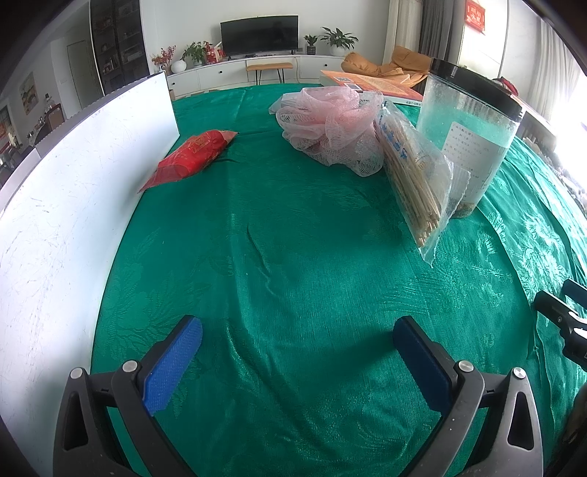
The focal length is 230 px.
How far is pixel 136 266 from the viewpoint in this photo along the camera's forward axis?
0.144m

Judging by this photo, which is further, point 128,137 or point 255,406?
point 128,137

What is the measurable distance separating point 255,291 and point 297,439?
9.0cm

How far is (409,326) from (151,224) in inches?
8.08

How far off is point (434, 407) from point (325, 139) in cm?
20.7

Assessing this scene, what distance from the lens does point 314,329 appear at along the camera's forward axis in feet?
0.400

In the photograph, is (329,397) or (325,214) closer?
(329,397)

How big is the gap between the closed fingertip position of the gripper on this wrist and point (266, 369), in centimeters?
3.8

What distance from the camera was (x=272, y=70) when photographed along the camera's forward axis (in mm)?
2095

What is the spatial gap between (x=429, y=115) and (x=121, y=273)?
0.278 m

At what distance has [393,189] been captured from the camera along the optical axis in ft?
0.606

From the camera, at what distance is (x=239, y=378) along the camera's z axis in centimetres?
10.5

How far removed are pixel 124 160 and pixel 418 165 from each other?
0.251 m

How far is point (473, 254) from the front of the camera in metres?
0.153

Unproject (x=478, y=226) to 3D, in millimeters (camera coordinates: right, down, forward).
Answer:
(177, -26, 172)

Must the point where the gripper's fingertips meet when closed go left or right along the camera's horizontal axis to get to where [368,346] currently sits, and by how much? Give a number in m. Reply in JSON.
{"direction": "right", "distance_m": 0.040}

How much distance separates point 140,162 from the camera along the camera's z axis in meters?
0.185

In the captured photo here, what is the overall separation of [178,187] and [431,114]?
237mm

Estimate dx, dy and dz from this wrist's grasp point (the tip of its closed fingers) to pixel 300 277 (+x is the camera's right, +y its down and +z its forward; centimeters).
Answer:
(0.2, -1.9, 1.0)

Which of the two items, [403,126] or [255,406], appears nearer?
[255,406]

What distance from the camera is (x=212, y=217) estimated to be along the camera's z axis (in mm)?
170

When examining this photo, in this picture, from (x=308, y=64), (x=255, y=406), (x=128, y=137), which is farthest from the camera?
(x=308, y=64)

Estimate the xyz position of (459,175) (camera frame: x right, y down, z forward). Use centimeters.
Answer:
(10.8, -5.2, 11.8)

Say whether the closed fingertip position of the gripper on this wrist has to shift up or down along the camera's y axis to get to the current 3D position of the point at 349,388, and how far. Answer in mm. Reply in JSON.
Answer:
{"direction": "down", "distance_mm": 37}

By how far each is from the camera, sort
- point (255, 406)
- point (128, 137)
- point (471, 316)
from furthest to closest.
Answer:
point (128, 137), point (471, 316), point (255, 406)

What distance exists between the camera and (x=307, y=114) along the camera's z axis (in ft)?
0.577

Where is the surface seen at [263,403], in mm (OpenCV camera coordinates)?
(-18, 77, 98)
